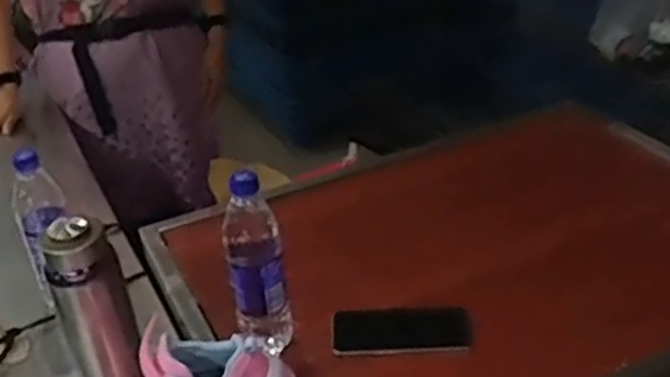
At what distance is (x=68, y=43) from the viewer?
4.978ft

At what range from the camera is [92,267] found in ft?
2.701

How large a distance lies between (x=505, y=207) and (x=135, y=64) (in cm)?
76.4

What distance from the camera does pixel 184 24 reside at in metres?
1.592

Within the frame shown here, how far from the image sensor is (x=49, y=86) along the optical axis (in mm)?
1623

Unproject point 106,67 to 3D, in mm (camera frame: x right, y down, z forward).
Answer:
(-440, -232, 1537)

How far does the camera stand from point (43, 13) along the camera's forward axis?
1517mm

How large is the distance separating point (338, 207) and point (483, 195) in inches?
9.31

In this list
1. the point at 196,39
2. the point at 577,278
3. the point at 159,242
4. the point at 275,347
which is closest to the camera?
the point at 275,347

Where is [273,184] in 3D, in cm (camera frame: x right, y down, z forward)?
(-10.5, -0.7, 134.7)

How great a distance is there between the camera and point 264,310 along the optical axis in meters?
0.905

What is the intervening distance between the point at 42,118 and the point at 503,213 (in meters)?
0.982

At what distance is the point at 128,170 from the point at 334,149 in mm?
1300

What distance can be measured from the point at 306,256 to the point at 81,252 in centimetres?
59.0

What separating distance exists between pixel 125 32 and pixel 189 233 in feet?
1.935

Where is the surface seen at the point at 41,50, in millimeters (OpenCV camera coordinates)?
(-577, -270, 1563)

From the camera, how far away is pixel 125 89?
158.8cm

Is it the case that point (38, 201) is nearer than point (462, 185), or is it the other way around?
point (38, 201)

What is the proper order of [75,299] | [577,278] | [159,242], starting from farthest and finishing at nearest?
[577,278], [159,242], [75,299]

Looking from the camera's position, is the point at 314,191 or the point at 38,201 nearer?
the point at 38,201

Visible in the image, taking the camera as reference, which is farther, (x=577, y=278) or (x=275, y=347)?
(x=577, y=278)

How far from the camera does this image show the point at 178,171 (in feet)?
5.590

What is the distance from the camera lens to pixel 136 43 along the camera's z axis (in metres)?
1.531
